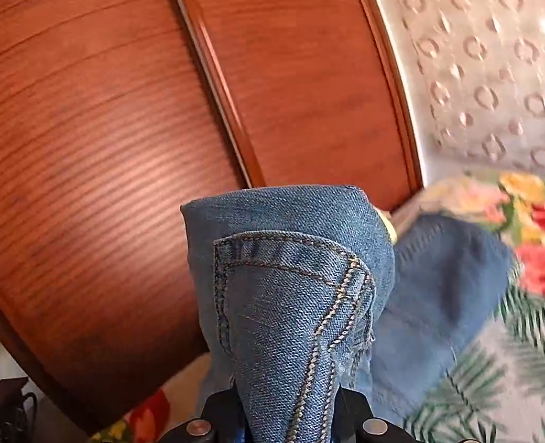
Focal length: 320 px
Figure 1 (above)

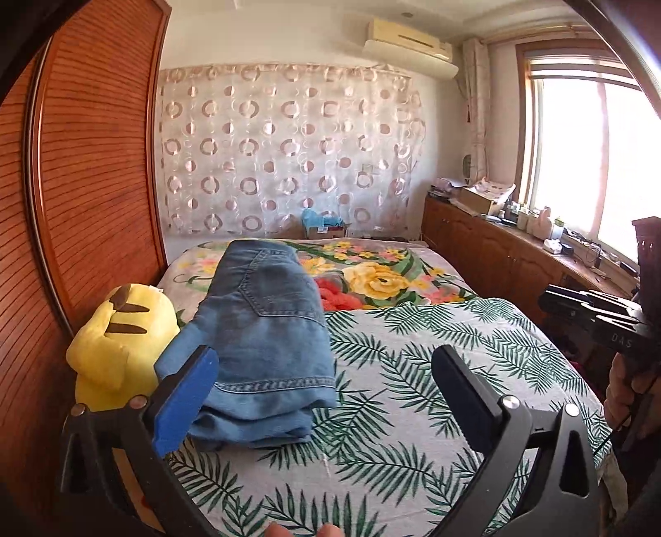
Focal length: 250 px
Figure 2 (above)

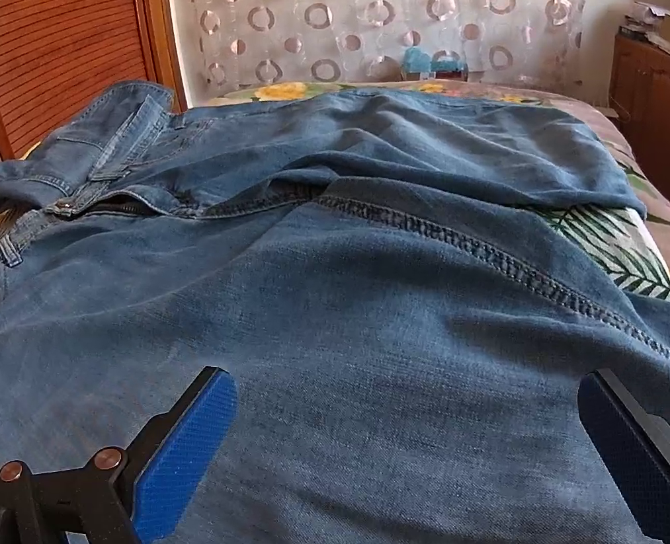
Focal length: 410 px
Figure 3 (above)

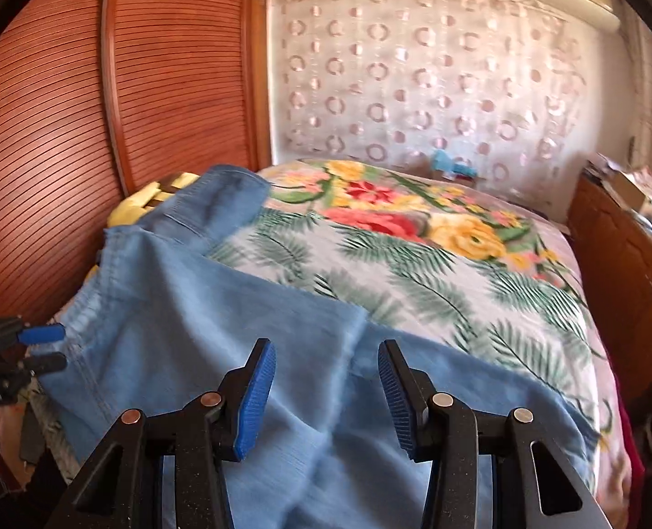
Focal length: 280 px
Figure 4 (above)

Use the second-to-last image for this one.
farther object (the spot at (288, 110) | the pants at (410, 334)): the spot at (288, 110)
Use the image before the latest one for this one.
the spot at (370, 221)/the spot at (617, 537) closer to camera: the spot at (617, 537)
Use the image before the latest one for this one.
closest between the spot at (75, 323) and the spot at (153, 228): the spot at (75, 323)
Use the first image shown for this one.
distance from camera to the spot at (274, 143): 78.9 cm
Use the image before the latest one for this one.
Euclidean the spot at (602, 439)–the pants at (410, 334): 10.3 cm
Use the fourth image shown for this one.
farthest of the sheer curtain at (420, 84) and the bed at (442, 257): the sheer curtain
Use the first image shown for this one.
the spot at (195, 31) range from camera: 64.5 cm
